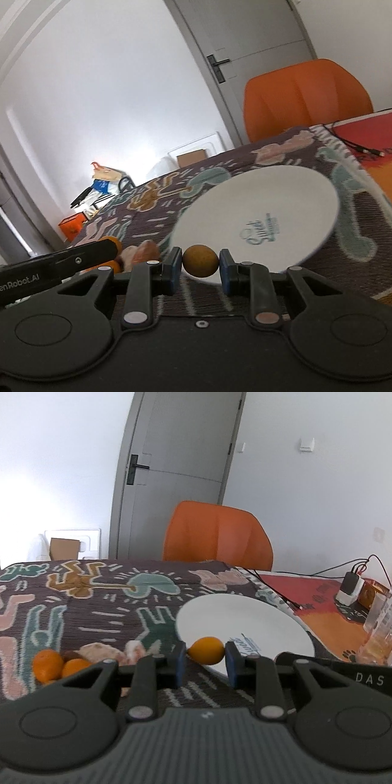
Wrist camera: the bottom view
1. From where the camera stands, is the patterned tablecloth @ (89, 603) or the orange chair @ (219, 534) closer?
patterned tablecloth
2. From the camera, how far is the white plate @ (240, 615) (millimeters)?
381
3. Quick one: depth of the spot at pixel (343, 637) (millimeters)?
417
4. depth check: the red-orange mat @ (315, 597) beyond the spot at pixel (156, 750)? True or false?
true
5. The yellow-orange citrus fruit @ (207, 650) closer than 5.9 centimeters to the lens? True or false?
false
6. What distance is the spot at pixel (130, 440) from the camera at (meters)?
1.325
